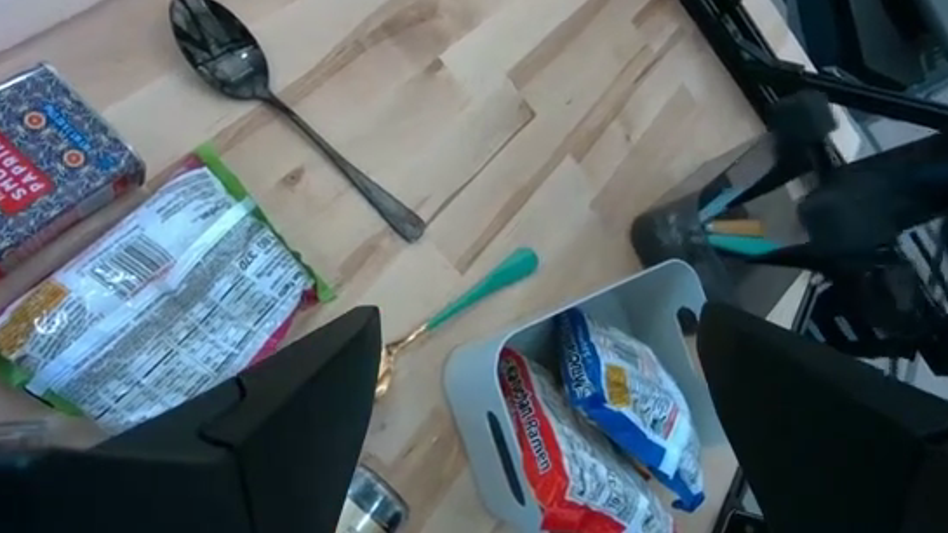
Operator: Which of the two, the silver spoon or the red spice tin, is further from the camera?
Robot: The silver spoon sits farther back.
Operator: Give me a length estimate for the snack packet at (621, 391).
Robot: That's around 0.125 m.
Operator: Estimate the camera's range to the teal handle at (517, 267).
Robot: Around 0.431 m.
Operator: What's the distance to the snack packet at (621, 391) from the camera position?
Robot: Estimated at 0.345 m.
